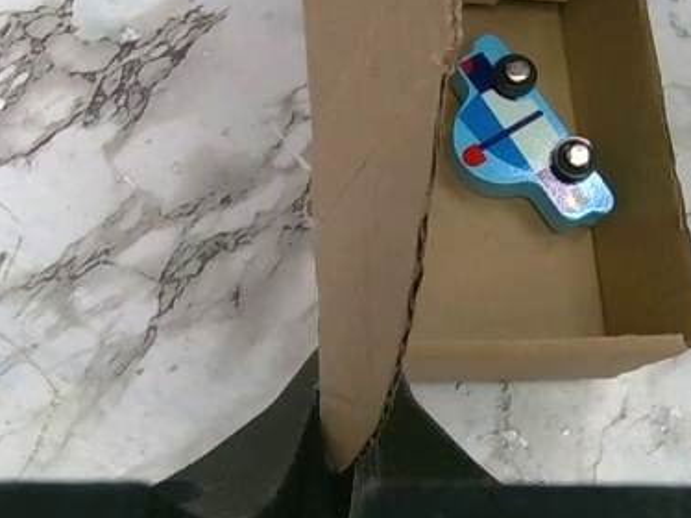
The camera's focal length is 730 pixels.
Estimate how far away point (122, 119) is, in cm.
26.6
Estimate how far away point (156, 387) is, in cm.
24.5
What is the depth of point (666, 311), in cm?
23.4
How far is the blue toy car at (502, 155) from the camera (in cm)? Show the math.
Physical span ≈ 4.3 cm
Edge pixels: (464, 183), (557, 116)
Span in pixels = √((557 − 464)² + (183 − 116)²) = 115 px
Depth = focal length × physical span ÷ span in pixels = 730 × 4.3 ÷ 115 = 27.3 cm
